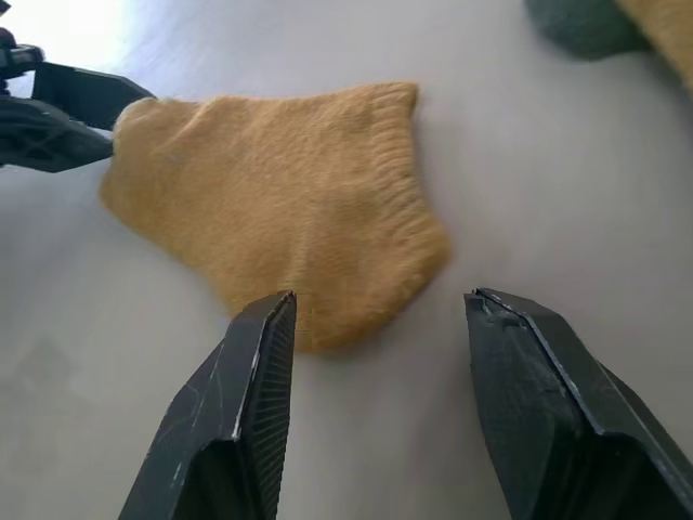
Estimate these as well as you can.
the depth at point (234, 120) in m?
0.177 metres.
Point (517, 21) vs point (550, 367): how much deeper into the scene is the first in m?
Looks like 0.087 metres.
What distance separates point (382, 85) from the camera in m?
The camera is 0.146 metres from point (382, 85).
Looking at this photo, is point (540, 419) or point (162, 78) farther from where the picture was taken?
Point (162, 78), by depth.
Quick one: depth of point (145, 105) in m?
It's 0.186 metres away.
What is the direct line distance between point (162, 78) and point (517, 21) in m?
My estimate is 0.207 metres.
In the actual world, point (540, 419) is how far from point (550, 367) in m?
It's about 0.008 metres.
